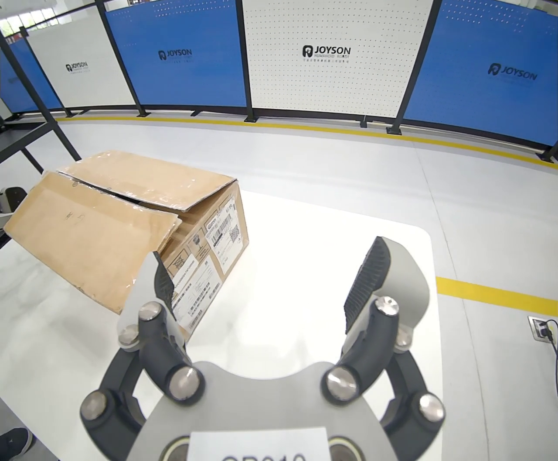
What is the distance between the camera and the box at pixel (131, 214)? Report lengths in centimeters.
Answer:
The box at pixel (131, 214) sits about 27.6 centimeters away.
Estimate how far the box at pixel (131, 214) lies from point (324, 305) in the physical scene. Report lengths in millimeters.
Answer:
~321 millimeters
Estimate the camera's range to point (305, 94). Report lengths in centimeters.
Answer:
It's 208.5 centimeters away.
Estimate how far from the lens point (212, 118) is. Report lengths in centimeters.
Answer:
Close to 241.5 centimeters.
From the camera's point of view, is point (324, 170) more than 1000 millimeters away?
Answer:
Yes
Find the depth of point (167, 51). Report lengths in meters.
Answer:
It's about 2.043 meters away.
